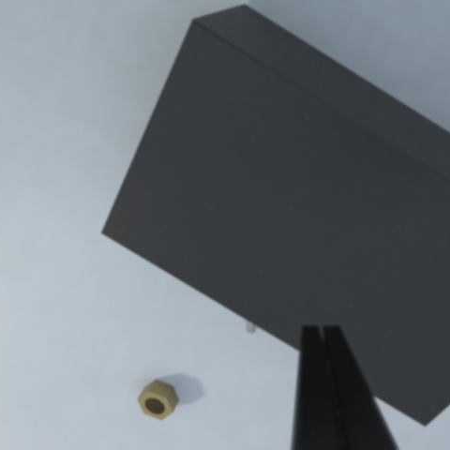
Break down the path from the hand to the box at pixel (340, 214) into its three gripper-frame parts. Looks like 1.0 centimetres to the right, 1.7 centimetres up and 4.9 centimetres forward.
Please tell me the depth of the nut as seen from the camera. Looks like 31.0 centimetres.
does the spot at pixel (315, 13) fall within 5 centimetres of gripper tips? No.
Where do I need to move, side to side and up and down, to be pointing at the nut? About 8.2 centimetres to the left and 12.8 centimetres down.
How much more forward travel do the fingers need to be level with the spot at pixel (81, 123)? 13.1 centimetres forward.
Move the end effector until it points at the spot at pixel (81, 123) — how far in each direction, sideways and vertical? 10.1 centimetres to the left and 3.7 centimetres up in the tool frame.
